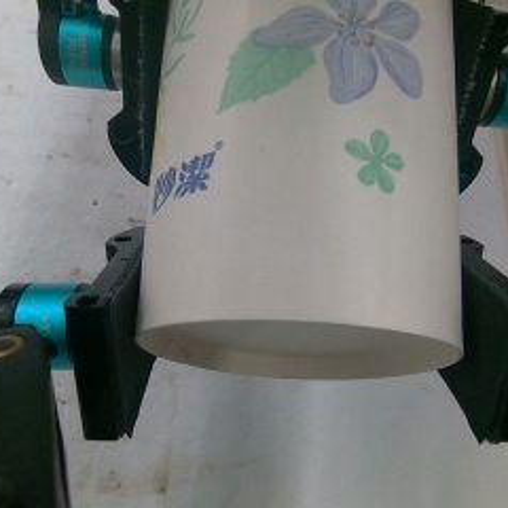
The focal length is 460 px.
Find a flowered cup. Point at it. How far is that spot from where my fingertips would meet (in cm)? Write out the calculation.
Where the fingertips would meet: pixel (287, 284), depth ~ 11.4 cm
Flowered cup: pixel (301, 267), depth ~ 5.2 cm
Ahead = object depth - fingertip depth = 5.2 - 11.4 = -6.2 cm
Right of the fingertips ~ -0.3 cm
Down from the fingertips ~ -0.6 cm
Total distance = sqrt(ahead**2 + right**2 + down**2) = sqrt((-6.2)**2 + (-0.3)**2 + (-0.6)**2) = 6.2 cm
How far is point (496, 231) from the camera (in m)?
0.205
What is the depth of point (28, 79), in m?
0.213
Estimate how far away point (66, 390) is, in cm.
16.5
